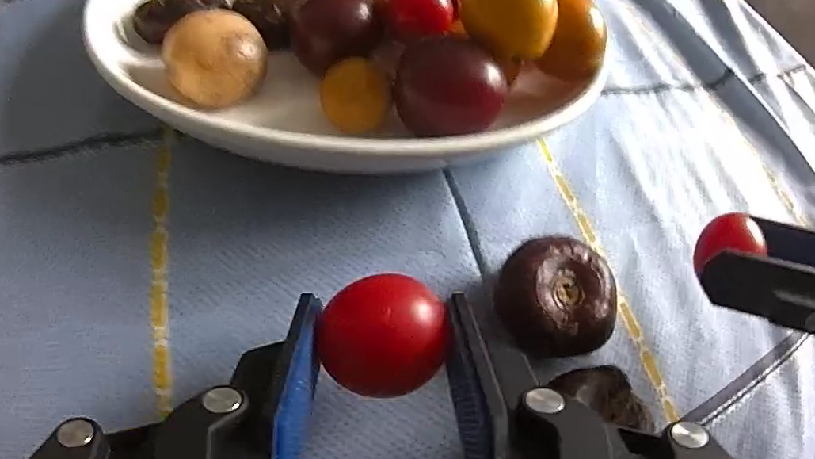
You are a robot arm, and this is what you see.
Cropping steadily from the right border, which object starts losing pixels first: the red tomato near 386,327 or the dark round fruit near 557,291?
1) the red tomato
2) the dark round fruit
2
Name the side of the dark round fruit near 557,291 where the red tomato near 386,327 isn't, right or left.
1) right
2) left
1
